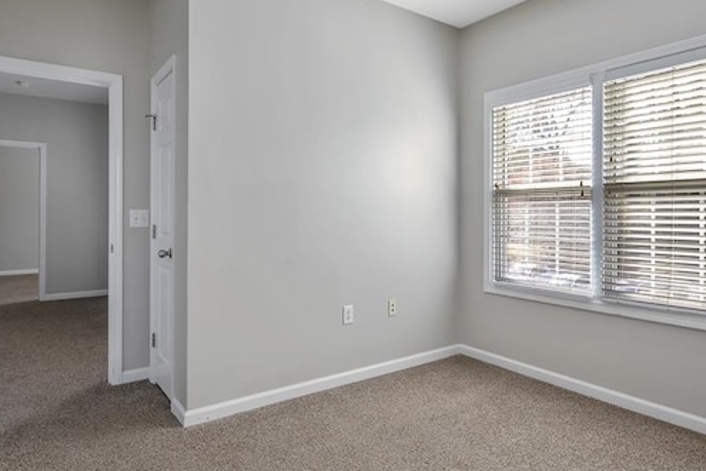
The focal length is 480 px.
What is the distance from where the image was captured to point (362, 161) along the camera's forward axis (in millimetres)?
3281

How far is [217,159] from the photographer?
8.65 ft

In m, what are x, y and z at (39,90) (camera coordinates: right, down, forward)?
(-3.86, -1.78, 5.87)

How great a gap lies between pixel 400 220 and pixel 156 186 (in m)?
1.70

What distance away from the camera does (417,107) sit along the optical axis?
3.58 m

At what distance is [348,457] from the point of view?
2.25m

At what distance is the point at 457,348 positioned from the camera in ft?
12.7

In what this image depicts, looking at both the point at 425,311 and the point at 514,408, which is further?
the point at 425,311

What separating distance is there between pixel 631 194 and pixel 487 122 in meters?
1.22

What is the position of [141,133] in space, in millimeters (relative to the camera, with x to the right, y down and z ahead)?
(-1437, -695, 3255)

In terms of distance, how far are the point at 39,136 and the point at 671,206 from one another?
272 inches

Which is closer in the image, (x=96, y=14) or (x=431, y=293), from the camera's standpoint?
(x=96, y=14)

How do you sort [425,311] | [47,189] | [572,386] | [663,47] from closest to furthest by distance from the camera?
[663,47] < [572,386] < [425,311] < [47,189]

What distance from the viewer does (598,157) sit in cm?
294

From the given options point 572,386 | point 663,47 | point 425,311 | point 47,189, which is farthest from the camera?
point 47,189

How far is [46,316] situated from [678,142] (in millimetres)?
5924

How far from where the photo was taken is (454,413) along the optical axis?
2.76 m

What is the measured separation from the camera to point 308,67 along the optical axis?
9.80 ft

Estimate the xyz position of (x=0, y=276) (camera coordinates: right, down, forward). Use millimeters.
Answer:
(-5954, 685, 8088)

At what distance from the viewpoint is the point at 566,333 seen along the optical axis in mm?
3134

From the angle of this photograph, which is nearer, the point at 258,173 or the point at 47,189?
the point at 258,173

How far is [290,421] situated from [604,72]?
274cm

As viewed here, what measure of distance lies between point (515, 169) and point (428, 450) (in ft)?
6.76
